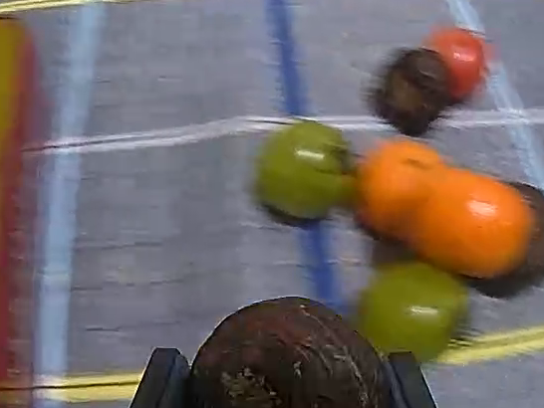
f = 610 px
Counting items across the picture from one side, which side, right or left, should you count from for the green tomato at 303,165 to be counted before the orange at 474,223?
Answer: Left
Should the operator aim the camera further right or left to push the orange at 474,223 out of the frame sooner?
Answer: Left
